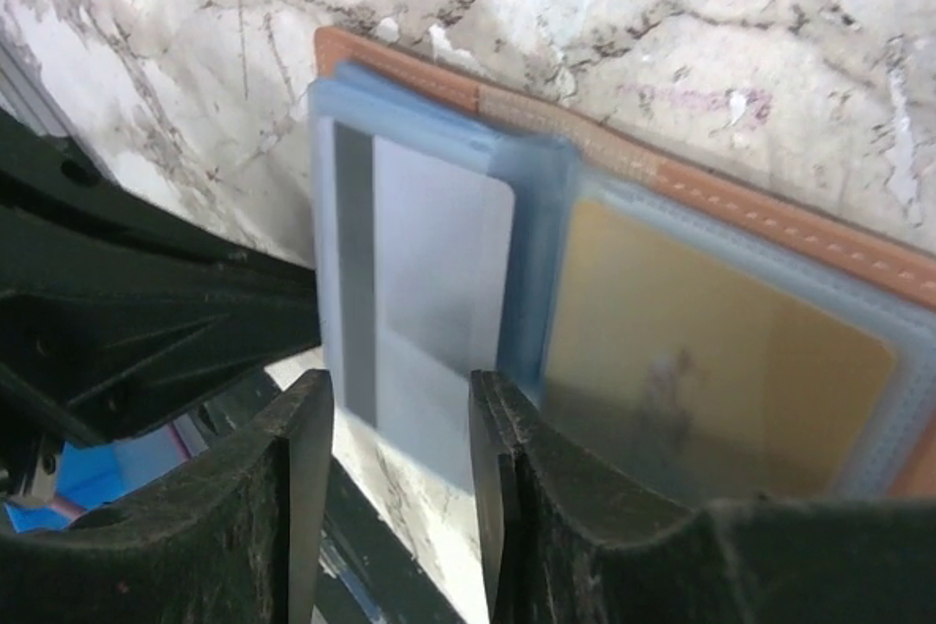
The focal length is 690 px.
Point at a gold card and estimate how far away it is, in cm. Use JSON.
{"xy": [716, 384], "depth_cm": 11.2}
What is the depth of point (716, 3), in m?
0.099
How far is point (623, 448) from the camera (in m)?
0.131
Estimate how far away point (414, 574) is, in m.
0.252
